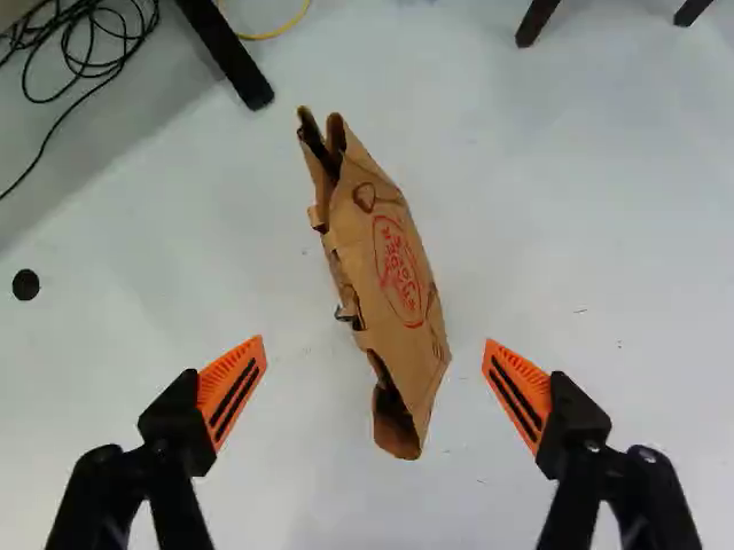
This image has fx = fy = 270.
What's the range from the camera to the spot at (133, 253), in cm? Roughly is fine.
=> ~61cm.
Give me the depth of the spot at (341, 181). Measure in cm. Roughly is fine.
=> ~29cm.
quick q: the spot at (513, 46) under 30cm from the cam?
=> No.
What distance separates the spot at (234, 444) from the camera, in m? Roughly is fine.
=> ~0.59m.
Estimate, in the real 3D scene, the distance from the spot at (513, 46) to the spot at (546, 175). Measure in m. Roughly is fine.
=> ~0.31m.
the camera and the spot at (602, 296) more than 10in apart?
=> Yes.
